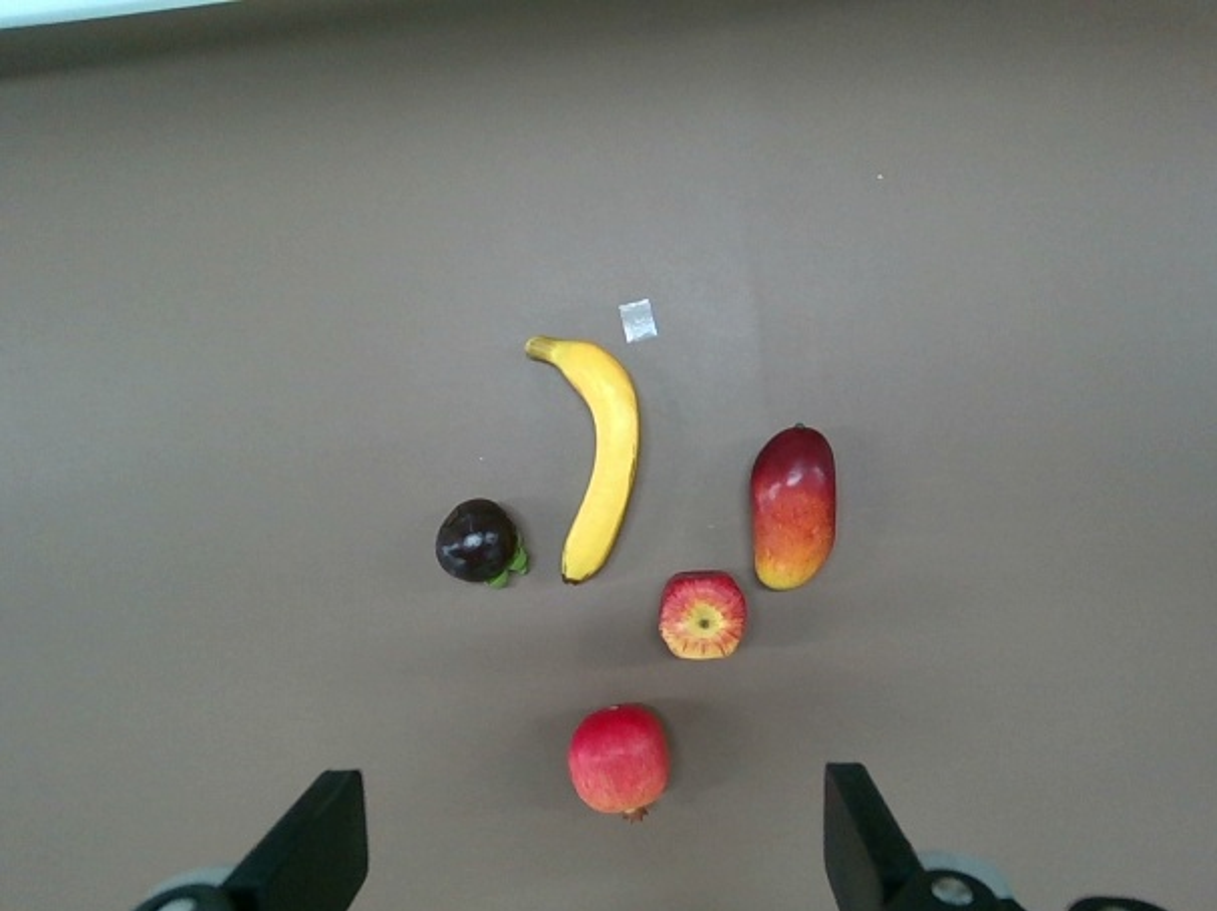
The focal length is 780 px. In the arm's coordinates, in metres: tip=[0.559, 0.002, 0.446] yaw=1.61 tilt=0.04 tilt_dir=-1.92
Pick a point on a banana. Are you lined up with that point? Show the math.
Banana: at (587, 366)
Spot straight below the gripper: (656, 526)
Gap right in the picture ≈ -0.048 m
Gap up in the picture ≈ 0.124 m
Picture right, in the arm's axes = (cos(yaw), sin(yaw)) = (cos(1.61), sin(1.61)) = (-0.039, 0.999)
Picture up, in the arm's axes = (-sin(yaw), cos(yaw)) = (-0.999, -0.039)
Move = gap right × picture right + gap up × picture up = -0.048 × (-0.039, 0.999) + 0.124 × (-0.999, -0.039) = (-0.122, -0.053) m
New position = tip + move = (0.559, 0.002) + (-0.122, -0.053) = (0.437, -0.051) m
Length of the move = √((-0.122)² + (-0.053)²) = 0.133 m
Lined up (within 0.02 m)? 0.133 ≥ 0.02, so no
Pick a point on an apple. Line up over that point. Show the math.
Apple: at (703, 602)
Spot straight below the gripper: (656, 526)
Gap right in the picture ≈ 0.035 m
Gap up in the picture ≈ -0.049 m
Picture right, in the arm's axes = (cos(yaw), sin(yaw)) = (cos(1.61), sin(1.61)) = (-0.039, 0.999)
Picture up, in the arm's axes = (-sin(yaw), cos(yaw)) = (-0.999, -0.039)
Move = gap right × picture right + gap up × picture up = 0.035 × (-0.039, 0.999) + (-0.049) × (-0.999, -0.039) = (0.048, 0.037) m
New position = tip + move = (0.559, 0.002) + (0.048, 0.037) = (0.607, 0.039) m
Length of the move = √(0.048² + 0.037²) = 0.061 m
Lined up before the move (within 0.02 m)? 0.061 ≥ 0.02, so no
